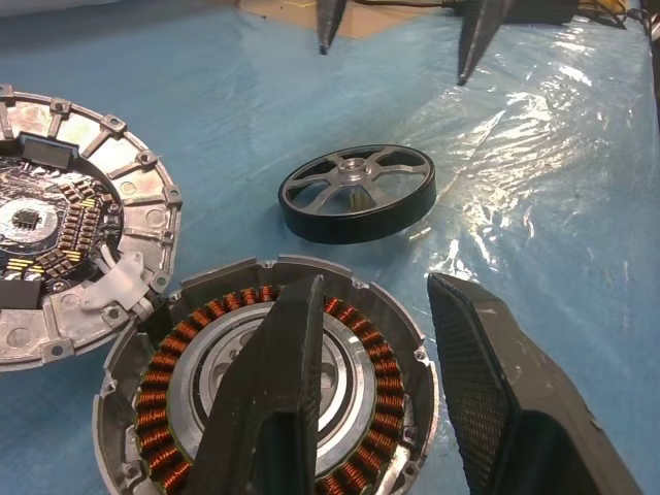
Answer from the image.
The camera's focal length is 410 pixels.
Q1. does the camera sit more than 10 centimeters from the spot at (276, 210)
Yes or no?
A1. Yes

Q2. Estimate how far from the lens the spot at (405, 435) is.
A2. 10.9 centimeters

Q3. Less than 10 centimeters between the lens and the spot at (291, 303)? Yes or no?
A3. Yes

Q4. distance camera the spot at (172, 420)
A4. 10.9 centimeters

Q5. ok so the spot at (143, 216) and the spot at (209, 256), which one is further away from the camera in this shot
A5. The spot at (209, 256)

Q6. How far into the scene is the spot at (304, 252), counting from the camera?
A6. 20.8 centimeters

